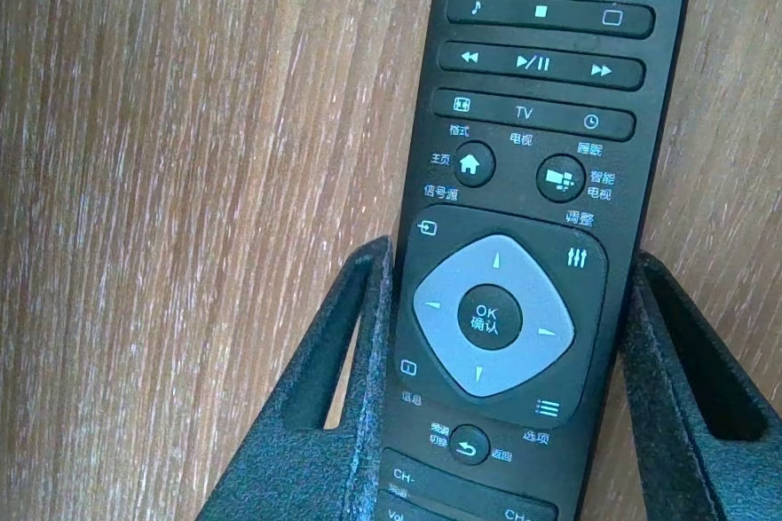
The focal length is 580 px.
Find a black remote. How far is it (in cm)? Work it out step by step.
Location: (541, 110)
Edges: (398, 236), (627, 275)
Apparent size = sqrt((627 - 398)^2 + (275 - 236)^2) = 232 px
True size: about 4.7 cm
Depth = focal length * true size / apparent size = 580 * 4.7 / 232 = 11.8 cm
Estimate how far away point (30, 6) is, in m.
0.142
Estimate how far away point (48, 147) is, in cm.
14.9
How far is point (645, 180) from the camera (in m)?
0.104
